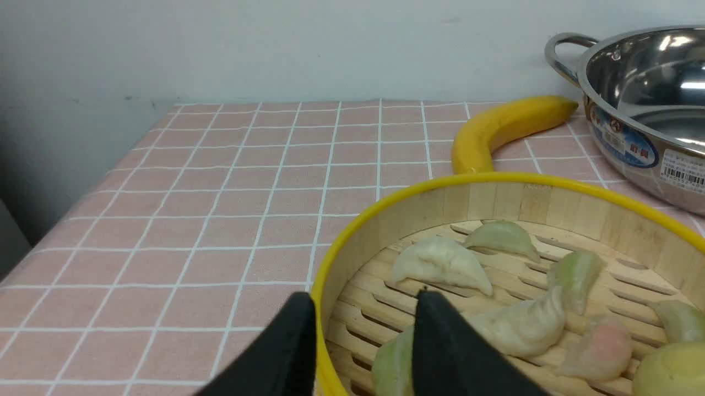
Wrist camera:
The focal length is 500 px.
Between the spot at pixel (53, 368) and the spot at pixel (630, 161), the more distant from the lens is the spot at pixel (630, 161).
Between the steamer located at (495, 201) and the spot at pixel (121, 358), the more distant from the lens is the steamer located at (495, 201).
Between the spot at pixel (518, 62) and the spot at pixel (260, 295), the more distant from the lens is the spot at pixel (518, 62).
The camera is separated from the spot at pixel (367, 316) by twenty-eight centimetres.
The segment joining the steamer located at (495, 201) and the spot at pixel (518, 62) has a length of twenty-four centimetres.
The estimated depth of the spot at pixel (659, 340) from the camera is twenty-six centimetres.
